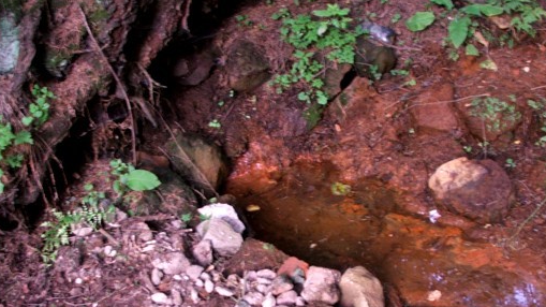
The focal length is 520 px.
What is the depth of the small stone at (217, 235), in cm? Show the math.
Endpoints: (204, 220), (236, 253)
True span: about 30.0 cm
Span in the image = sqrt((236 - 204)^2 + (253 - 220)^2) = 46 px
Distance = focal length * true span / span in the image = 520 * 30.0 / 46 = 339.1 cm
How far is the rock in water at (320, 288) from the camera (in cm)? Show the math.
Endpoints: (300, 292), (340, 292)
True span: about 23.3 cm
Span in the image = 340 - 300 = 40 px
Distance = focal length * true span / span in the image = 520 * 23.3 / 40 = 302.9 cm
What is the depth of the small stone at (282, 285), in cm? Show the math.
Endpoints: (272, 286), (293, 286)
True span: about 12.6 cm
Span in the image = 293 - 272 = 21 px
Distance = focal length * true span / span in the image = 520 * 12.6 / 21 = 312.0 cm
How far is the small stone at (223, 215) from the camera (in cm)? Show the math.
Endpoints: (197, 209), (245, 228)
True span: about 36.2 cm
Span in the image = sqrt((245 - 197)^2 + (228 - 209)^2) = 52 px
Distance = focal length * true span / span in the image = 520 * 36.2 / 52 = 362.0 cm
